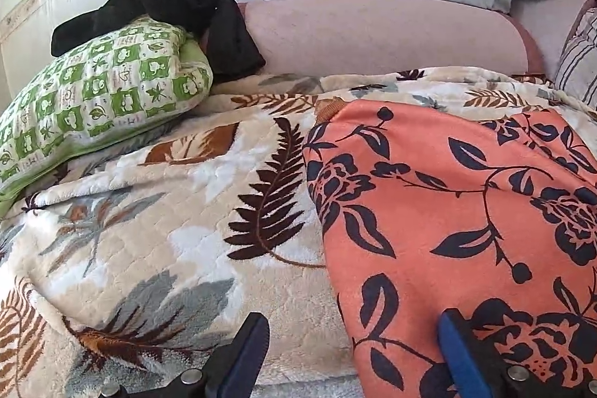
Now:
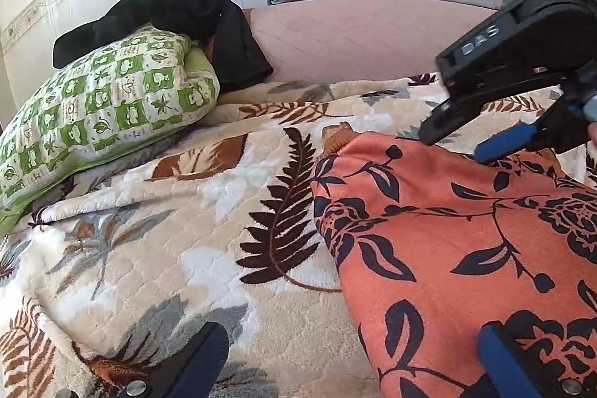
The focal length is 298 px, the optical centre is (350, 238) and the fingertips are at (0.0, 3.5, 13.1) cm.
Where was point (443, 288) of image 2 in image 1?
[421, 266]
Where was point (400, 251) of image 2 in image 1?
[383, 224]
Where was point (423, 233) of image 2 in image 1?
[409, 208]
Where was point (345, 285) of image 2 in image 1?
[328, 254]
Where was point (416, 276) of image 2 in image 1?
[396, 252]
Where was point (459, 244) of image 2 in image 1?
[443, 223]
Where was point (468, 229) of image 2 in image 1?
[454, 208]
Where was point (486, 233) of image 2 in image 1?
[472, 214]
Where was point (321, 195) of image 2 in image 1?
[314, 159]
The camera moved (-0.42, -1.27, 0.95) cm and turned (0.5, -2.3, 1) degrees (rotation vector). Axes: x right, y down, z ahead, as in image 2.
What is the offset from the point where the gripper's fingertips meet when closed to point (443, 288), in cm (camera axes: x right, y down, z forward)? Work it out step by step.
In image 1: (421, 266)
Lens distortion: too large to triangulate
Estimated depth ≈ 12.1 cm
Right of the camera = (x − centre x) × depth / focal length = (443 − 350) × 12.1 / 298 = 3.8 cm
Down from the camera = (y − centre y) × depth / focal length = (288 − 238) × 12.1 / 298 = 2.0 cm
Offset = (right, down, depth) − fingertips = (3.8, 2.0, 12.1) − (0.0, 3.5, 13.1) = (3.8, -1.5, -1.0) cm
If I closed now, would that point be between the fingertips? maybe
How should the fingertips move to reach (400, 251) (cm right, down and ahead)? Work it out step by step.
In image 1: (383, 224)
Lens distortion: small
Without the rotation = (383, 224) rotated by (-0.5, 2.3, -1) degrees = (395, 226)
Disparity in y = 226 − 251 = -25 px
Pixels from centre = 226 − 238 = -12 px
Depth = (focal length × move down − pixels from centre × move ahead) / disparity = (298 × (-1.27) − (-12) × 0.95) / (-25) = (-378.46 − (-11.4)) / (-25) = -367.06 / (-25) = 14.7 cm
Right of the camera = (x − centre x) × depth / focal length = (400 − 350) × 14.7 / 298 = 2.5 cm
Down from the camera = (y − centre y) × depth / focal length = (251 − 238) × 14.7 / 298 = 0.6 cm
Offset = (right, down, depth) − fingertips = (2.5, 0.6, 14.7) − (0.0, 3.5, 13.1) = (2.5, -2.9, 1.6) cm
If I closed now, would that point be between the fingertips? no
